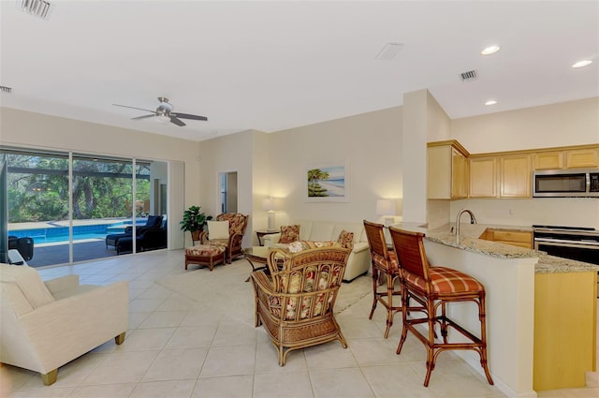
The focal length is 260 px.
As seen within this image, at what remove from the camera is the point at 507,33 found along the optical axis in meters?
2.56

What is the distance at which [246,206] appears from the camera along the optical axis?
21.6 ft

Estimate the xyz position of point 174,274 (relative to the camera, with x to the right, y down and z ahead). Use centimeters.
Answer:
(-234, 142, 492)

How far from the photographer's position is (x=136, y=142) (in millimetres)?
6441

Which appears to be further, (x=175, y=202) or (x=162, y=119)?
(x=175, y=202)

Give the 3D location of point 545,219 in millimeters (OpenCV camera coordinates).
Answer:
(4158, 348, 4441)

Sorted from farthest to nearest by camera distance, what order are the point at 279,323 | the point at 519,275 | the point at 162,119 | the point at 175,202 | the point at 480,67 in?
the point at 175,202 > the point at 162,119 > the point at 480,67 > the point at 279,323 > the point at 519,275

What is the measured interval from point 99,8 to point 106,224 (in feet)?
17.4

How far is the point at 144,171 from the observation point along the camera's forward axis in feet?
22.4

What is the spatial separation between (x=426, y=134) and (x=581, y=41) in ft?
5.58

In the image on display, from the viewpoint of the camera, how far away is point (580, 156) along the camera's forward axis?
396 cm

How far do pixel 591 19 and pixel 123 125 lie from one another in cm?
761

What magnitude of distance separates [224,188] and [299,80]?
177 inches

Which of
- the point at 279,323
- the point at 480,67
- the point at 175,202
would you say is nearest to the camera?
the point at 279,323

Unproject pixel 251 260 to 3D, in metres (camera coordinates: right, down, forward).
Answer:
(-0.69, 0.89, 3.77)

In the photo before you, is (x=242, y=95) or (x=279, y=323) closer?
(x=279, y=323)

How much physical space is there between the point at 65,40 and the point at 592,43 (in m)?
5.51

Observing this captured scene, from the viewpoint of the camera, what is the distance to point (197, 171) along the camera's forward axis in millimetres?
7695

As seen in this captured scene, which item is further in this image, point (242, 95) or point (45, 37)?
point (242, 95)

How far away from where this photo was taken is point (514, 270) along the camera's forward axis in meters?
1.84

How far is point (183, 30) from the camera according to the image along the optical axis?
2.56 metres

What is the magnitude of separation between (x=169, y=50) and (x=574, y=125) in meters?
6.03

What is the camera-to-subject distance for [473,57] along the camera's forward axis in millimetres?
3025
